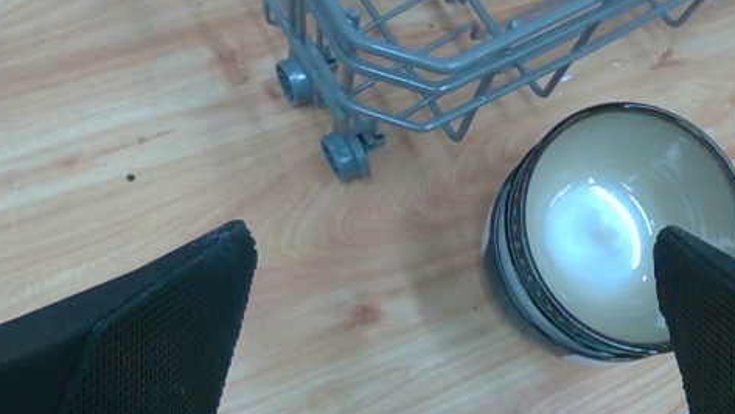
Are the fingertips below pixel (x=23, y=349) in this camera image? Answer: No.
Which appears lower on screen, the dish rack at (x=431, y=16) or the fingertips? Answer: The fingertips.
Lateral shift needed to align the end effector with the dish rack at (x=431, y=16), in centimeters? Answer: Left: 2.0 centimeters.
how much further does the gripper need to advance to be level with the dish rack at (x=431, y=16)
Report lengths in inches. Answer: 10.5 inches.
